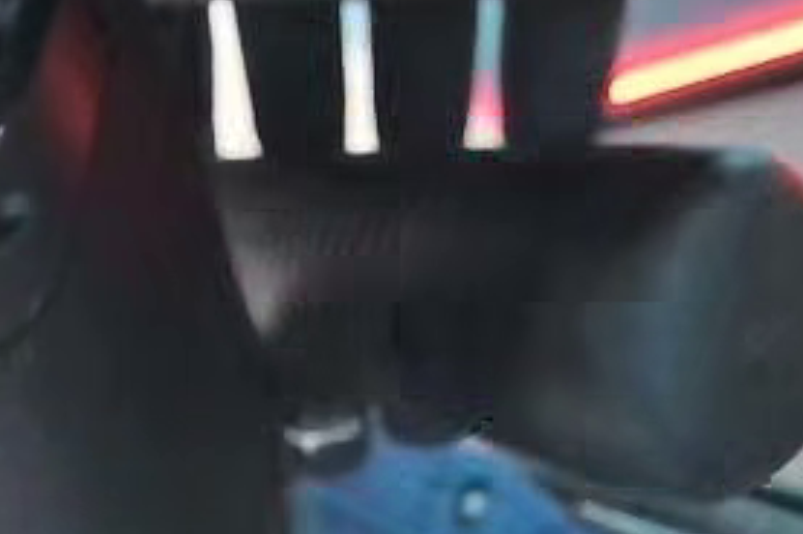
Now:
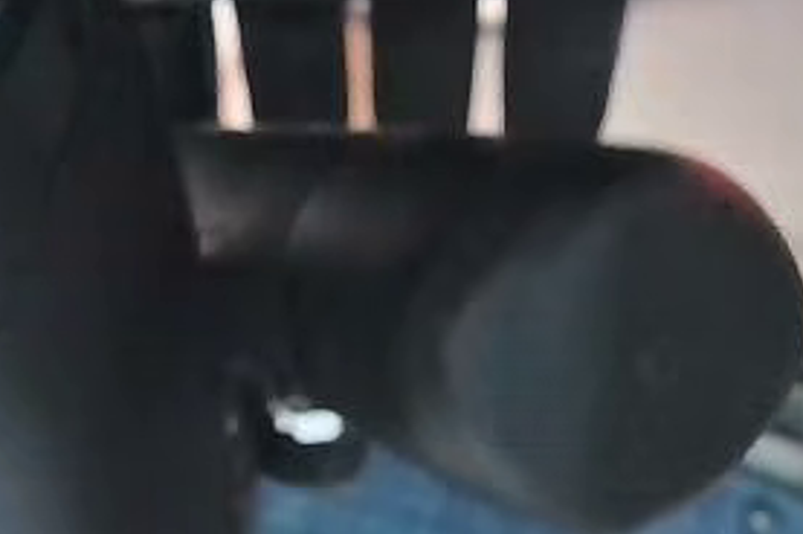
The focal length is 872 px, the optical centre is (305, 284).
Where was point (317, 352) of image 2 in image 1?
moved
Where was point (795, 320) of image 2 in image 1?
on the gripper
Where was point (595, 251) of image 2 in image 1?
moved
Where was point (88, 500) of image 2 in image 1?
on the gripper
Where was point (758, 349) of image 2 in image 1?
on the gripper
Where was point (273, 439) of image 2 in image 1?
on the gripper
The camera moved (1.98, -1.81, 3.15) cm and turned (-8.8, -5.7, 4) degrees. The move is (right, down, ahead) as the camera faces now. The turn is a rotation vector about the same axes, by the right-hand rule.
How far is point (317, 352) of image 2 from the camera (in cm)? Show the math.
Same point in image 1: it moved, so can't triangulate
Estimated depth ≈ 8.9 cm
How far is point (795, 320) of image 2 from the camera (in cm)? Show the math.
Same point in image 1: it moves with the camera, so can't triangulate
Estimated depth ≈ 8.5 cm
